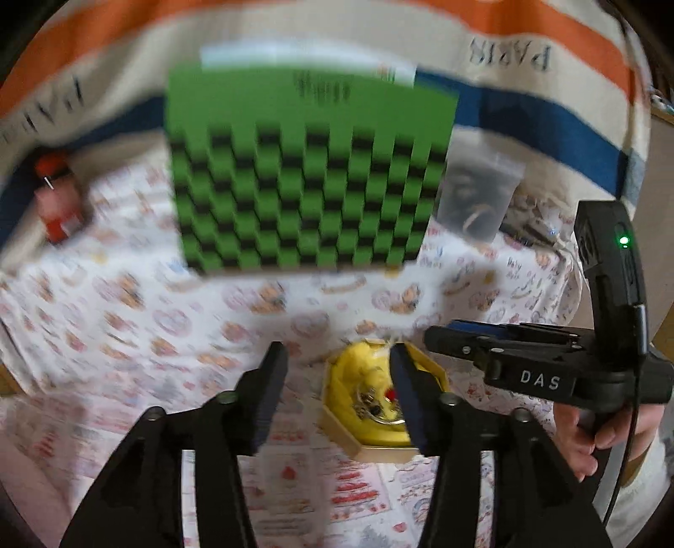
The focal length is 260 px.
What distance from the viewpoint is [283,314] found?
0.23 m

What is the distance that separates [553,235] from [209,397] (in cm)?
52.9

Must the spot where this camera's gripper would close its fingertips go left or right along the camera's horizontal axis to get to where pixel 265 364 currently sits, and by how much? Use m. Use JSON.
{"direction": "left", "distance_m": 0.028}

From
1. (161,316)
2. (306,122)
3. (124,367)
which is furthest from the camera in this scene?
(124,367)

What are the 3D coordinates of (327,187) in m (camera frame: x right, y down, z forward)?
(-0.005, -0.055, 0.145)

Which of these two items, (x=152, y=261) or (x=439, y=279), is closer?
(x=152, y=261)

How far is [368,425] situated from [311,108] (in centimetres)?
23.0

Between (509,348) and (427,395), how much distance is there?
0.07 m

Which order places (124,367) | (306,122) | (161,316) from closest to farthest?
1. (306,122)
2. (161,316)
3. (124,367)

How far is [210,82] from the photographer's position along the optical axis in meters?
0.09

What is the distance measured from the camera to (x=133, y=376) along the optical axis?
21.2cm

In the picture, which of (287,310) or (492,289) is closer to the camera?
(287,310)

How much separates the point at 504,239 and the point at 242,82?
0.33 m

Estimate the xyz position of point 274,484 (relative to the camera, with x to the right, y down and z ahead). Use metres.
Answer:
(-0.050, 0.164, 0.157)

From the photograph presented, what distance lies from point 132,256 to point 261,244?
12.1 centimetres

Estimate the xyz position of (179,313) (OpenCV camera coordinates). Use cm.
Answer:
(-13.8, 2.9, 19.8)

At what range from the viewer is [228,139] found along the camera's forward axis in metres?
0.11

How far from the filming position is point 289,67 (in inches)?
3.81

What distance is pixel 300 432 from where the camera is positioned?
205 millimetres

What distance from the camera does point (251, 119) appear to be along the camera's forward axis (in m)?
0.11

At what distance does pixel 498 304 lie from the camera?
302 mm

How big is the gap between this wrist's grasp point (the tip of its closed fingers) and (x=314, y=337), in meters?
0.13

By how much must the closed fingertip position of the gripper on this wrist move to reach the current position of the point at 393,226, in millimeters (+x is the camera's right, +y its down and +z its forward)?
(40, -72, 43)

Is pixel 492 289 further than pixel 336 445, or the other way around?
pixel 492 289

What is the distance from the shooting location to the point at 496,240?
27.3 cm

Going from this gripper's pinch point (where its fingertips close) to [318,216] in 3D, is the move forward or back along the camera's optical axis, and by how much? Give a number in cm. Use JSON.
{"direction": "forward", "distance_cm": 2.5}

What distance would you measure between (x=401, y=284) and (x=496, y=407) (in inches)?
7.45
